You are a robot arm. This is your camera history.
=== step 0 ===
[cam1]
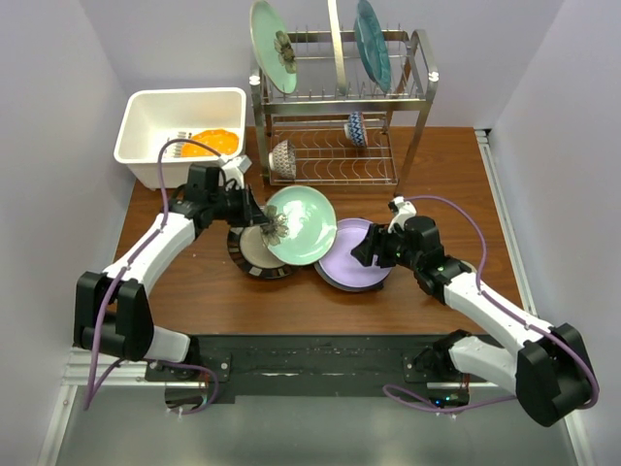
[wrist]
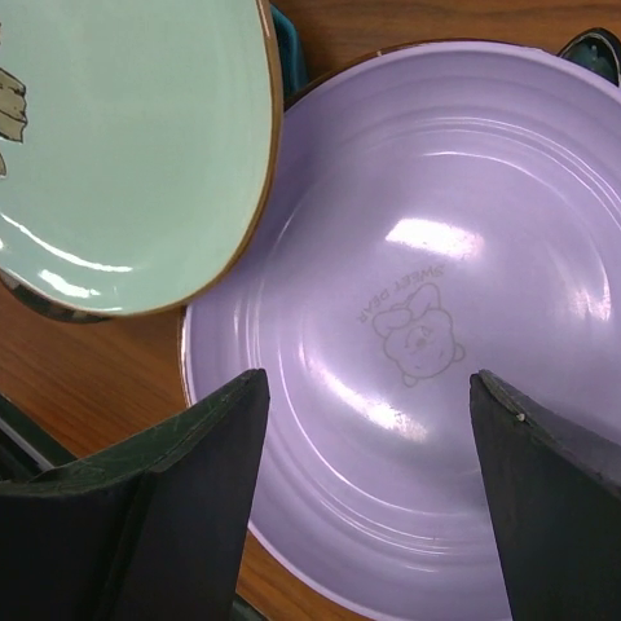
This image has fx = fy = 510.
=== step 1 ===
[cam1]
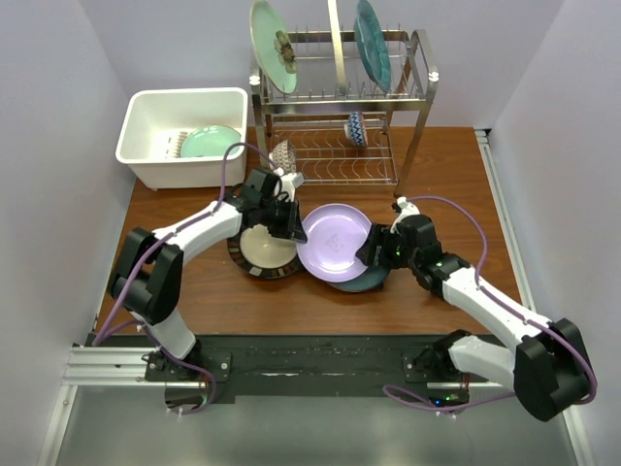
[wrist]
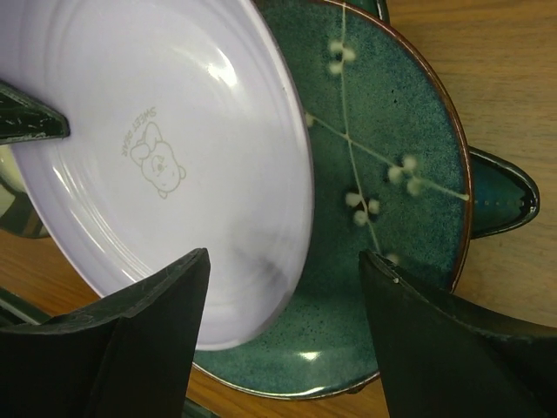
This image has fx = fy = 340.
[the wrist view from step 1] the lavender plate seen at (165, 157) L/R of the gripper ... Left
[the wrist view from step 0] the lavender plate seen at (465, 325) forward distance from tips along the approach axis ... 1.4 inches
